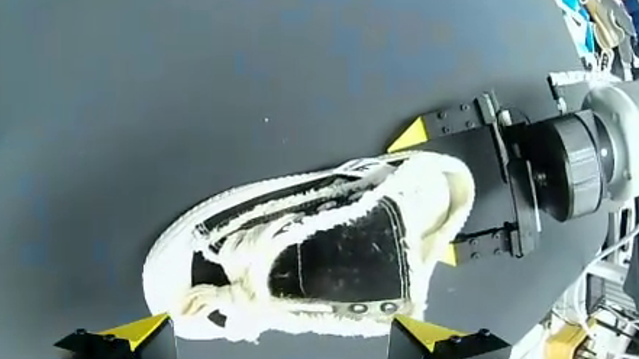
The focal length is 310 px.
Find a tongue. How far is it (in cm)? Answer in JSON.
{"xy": [354, 262], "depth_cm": 16.1}
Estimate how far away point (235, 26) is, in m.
0.222
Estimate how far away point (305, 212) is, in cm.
16.3
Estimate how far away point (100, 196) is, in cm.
22.1
